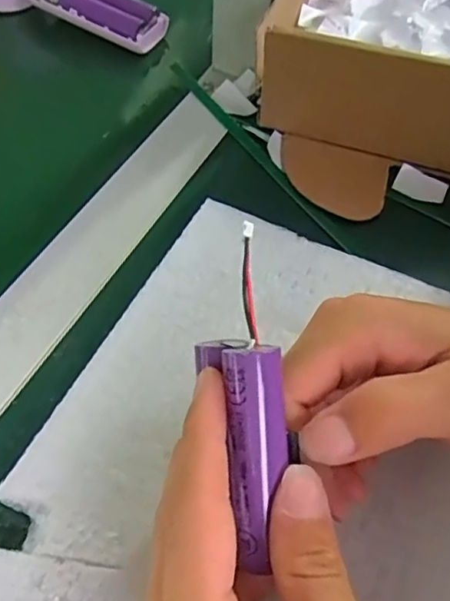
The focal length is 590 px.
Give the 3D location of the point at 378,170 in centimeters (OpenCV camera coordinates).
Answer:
(9.6, -8.2, 36.4)

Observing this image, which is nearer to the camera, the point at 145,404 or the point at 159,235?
the point at 145,404

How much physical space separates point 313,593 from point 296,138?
0.908 feet

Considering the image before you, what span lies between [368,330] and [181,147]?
0.711 feet

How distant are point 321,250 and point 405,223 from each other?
6.4 centimetres

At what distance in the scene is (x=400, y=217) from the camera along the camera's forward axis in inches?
13.16

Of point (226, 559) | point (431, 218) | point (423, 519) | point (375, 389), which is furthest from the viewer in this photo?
point (431, 218)

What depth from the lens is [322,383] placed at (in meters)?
0.192

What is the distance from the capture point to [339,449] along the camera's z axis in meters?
0.182

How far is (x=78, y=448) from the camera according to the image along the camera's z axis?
24.2cm

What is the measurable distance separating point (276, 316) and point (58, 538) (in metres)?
0.132

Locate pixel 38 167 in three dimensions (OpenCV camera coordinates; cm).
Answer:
(-23.6, -16.9, 74.1)

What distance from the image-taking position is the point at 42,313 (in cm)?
28.9

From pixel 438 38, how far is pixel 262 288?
230mm

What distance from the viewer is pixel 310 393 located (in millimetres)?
192

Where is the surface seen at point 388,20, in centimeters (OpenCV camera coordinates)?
(11.3, -19.2, 39.5)

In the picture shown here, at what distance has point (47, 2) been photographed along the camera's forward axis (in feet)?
1.382

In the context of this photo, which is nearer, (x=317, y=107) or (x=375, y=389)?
(x=375, y=389)

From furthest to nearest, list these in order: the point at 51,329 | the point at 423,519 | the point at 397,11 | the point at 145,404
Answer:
the point at 397,11 → the point at 51,329 → the point at 145,404 → the point at 423,519

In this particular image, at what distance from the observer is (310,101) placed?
34.1cm

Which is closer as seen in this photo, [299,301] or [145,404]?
[145,404]

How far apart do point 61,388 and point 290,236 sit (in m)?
0.136

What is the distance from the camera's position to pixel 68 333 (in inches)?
11.16
